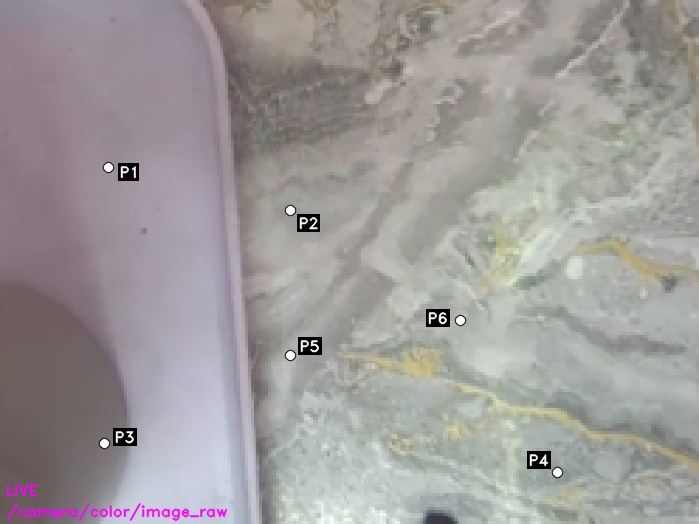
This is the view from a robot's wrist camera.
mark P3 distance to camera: 7.5 inches
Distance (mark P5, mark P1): 2.7 inches
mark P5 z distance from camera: 8.1 inches
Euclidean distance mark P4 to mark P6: 1.7 inches
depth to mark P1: 7.6 inches
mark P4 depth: 8.4 inches
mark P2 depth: 7.9 inches
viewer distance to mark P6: 8.1 inches
